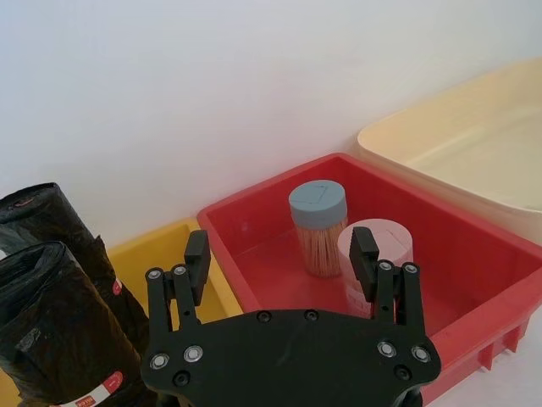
[request] What's the length of the vector from the taller roll at pixel (47, 217) to the spot at pixel (508, 349) in millimeters? Just the number.
[reply] 327
[request] The taller roll at pixel (47, 217) is how far from the camera in millimeters? Just the number.
[reply] 210
[request] distance from the spot at pixel (129, 261) to the spot at pixel (367, 15) in millimeters? Just the number.
[reply] 369
[request] Which is the more distant of the spot at pixel (498, 308) and the spot at pixel (129, 261)?
[reply] spot at pixel (129, 261)
[request] What's the distance to the spot at pixel (367, 15) from the camera position in millimeters? Just the number.
[reply] 374
